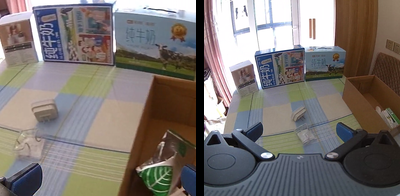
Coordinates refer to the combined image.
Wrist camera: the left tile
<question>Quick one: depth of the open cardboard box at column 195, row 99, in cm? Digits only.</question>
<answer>45.6</answer>
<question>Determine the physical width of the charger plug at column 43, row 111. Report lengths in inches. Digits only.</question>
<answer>2.5</answer>
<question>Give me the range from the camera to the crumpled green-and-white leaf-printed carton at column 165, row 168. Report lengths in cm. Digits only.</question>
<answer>35.1</answer>
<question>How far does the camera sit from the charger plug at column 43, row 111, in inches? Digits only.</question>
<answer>19.9</answer>
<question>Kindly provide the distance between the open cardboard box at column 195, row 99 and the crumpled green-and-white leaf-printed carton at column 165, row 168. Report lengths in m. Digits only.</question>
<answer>0.191</answer>
